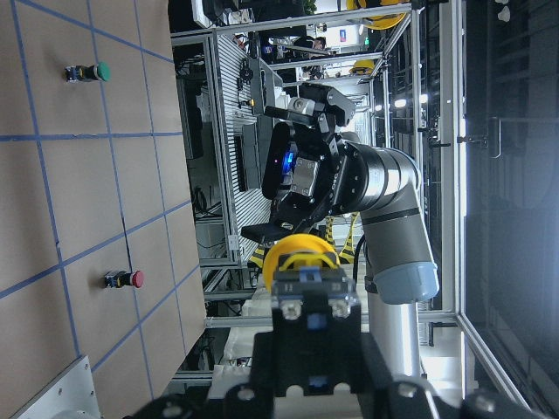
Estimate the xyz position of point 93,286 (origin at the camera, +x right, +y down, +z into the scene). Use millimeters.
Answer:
(-402, 161, 863)

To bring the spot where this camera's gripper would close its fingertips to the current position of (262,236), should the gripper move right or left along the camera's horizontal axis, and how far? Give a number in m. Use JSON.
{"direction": "left", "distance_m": 0.028}

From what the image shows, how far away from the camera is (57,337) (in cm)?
74.6

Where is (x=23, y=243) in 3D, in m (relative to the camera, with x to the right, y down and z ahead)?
(-0.435, 0.054, 0.680)

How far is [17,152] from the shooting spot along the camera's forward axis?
0.679 meters

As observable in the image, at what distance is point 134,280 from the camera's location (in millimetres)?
896

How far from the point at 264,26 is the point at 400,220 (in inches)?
67.38

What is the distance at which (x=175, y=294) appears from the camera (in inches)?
50.49

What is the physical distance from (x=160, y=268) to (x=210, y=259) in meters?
0.917

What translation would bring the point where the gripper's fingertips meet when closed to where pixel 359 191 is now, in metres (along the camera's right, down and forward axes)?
(0.059, -0.075, 0.212)

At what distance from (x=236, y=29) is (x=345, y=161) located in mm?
1821

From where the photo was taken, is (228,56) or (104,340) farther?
(228,56)

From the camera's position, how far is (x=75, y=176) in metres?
0.828

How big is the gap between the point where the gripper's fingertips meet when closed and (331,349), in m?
0.028

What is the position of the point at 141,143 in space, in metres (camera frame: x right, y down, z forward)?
(-0.388, -0.187, 1.122)

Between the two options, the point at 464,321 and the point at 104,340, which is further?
the point at 464,321

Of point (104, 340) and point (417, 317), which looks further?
point (104, 340)

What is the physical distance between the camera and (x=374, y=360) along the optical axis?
0.133 metres

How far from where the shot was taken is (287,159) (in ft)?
1.300

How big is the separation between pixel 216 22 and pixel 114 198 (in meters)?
1.418

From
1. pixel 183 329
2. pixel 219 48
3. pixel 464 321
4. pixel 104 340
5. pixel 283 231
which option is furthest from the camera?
pixel 219 48

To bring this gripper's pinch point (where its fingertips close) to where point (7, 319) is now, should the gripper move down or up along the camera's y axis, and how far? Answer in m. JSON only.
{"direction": "down", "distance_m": 0.113}

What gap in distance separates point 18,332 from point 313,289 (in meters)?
0.700

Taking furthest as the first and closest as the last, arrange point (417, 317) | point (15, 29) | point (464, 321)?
1. point (464, 321)
2. point (15, 29)
3. point (417, 317)

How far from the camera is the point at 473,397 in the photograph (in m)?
0.108

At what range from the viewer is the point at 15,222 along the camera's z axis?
0.665m

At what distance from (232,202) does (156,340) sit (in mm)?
1024
